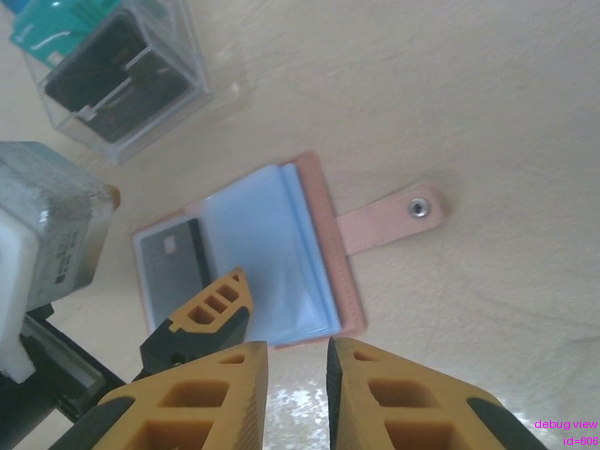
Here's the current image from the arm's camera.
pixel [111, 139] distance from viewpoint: 11.0 in
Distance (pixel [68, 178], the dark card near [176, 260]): 5.8 in
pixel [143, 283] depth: 10.7 in
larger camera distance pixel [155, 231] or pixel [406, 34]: Pixel [155, 231]
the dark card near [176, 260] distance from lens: 10.0 in
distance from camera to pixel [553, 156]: 6.2 in
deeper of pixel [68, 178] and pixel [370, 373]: Pixel [68, 178]
